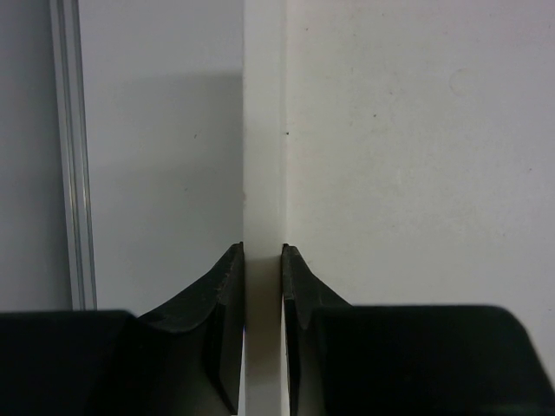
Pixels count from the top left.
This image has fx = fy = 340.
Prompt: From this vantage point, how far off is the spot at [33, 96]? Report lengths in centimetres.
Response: 44.6

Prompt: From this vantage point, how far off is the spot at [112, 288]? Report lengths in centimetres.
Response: 42.8

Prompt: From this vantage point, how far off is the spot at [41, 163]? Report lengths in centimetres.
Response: 45.5

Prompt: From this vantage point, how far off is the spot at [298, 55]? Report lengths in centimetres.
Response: 15.6

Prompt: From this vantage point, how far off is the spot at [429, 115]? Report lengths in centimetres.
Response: 15.9

